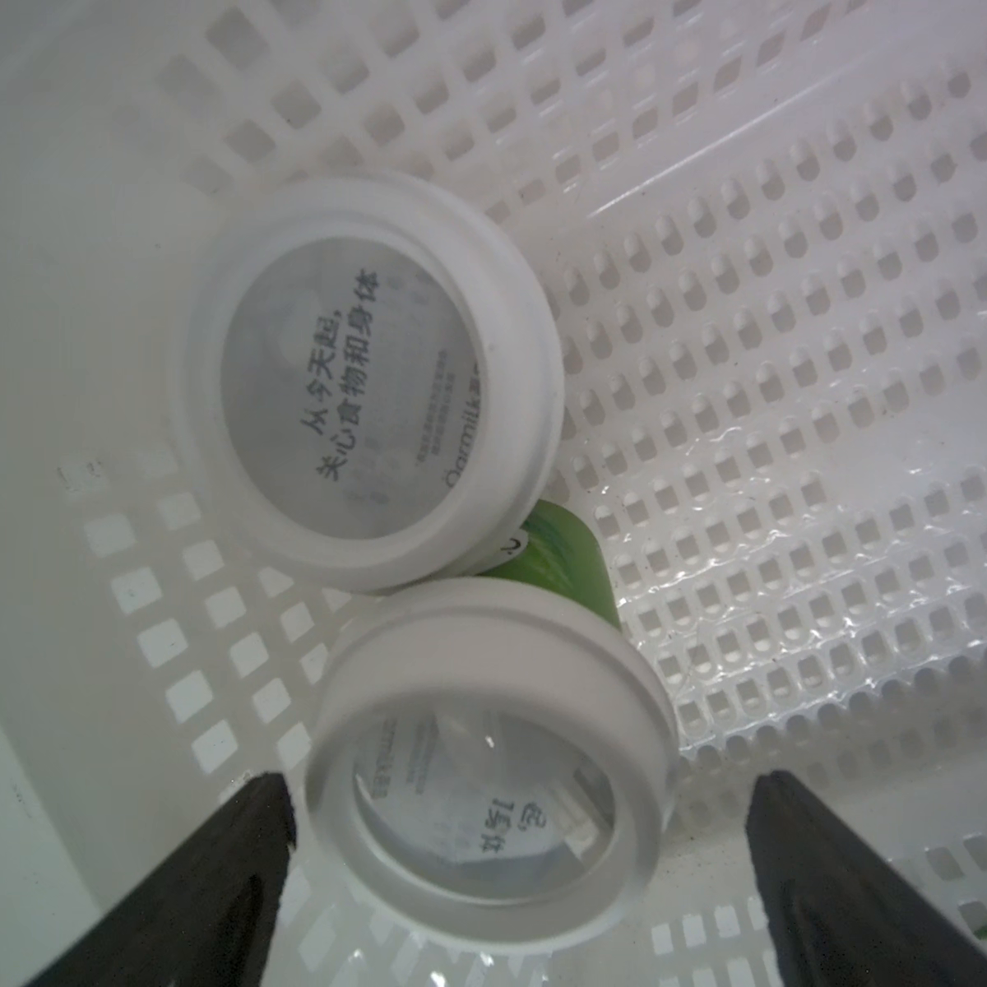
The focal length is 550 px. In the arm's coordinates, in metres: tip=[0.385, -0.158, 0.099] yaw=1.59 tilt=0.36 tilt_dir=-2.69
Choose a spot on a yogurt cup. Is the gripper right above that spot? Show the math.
Yogurt cup: pixel (371, 385)
Spot straight below the gripper: (527, 782)
Offset right in the picture: about -0.027 m
Offset up in the picture: about 0.067 m
Picture right, in the arm's axes = (cos(yaw), sin(yaw)) = (cos(1.59), sin(1.59)) = (-0.019, 1.000)
Picture up, in the arm's axes = (-sin(yaw), cos(yaw)) = (-1.000, -0.019)
Move = offset right * picture right + offset up * picture up = -0.027 * (-0.019, 1.000) + 0.067 * (-1.000, -0.019) = (-0.066, -0.028) m
Target = tip + move = (0.385, -0.158) + (-0.066, -0.028) = (0.319, -0.186) m
Length of the move = sqrt((-0.066)^2 + (-0.028)^2) = 0.072 m
Lined up (within 0.02 m)? 0.072 >= 0.02, so no
